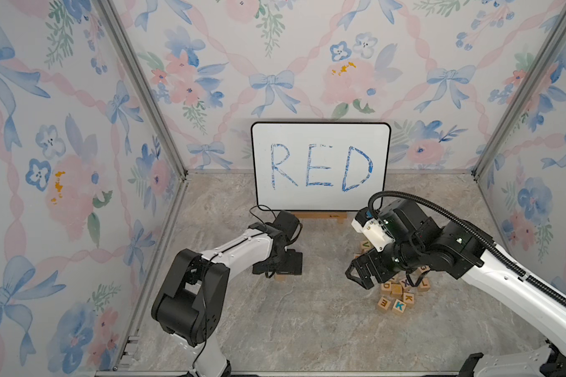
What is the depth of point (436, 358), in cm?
81.1
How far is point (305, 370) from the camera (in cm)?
79.1
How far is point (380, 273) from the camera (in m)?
0.607
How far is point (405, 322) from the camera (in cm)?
87.2
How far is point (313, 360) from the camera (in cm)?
81.1
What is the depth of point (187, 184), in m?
1.224
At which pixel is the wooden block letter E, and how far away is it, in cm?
(384, 303), 87.5 cm
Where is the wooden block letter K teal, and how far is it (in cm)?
(398, 307), 86.9 cm
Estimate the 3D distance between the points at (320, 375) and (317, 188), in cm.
53.6
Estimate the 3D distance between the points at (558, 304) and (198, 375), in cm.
62.9
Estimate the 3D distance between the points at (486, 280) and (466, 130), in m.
0.830
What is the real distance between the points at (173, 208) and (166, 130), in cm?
28.8
